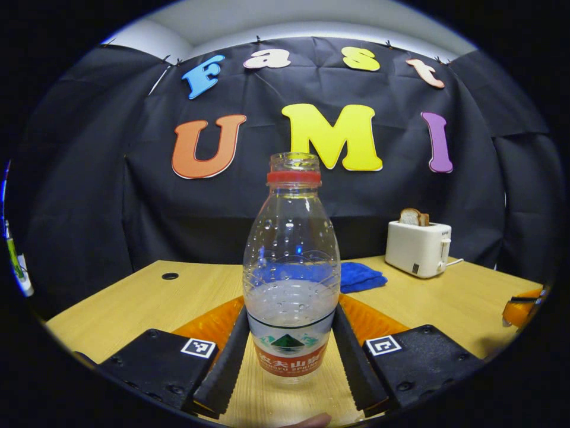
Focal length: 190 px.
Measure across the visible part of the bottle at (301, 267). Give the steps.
Physical span ≈ 5.3 cm
Opposite edges: (243, 267), (339, 267)
Apparent span = 339 - 243 = 96 px
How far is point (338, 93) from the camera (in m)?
0.558
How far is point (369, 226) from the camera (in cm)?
61.1
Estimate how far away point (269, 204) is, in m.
0.100
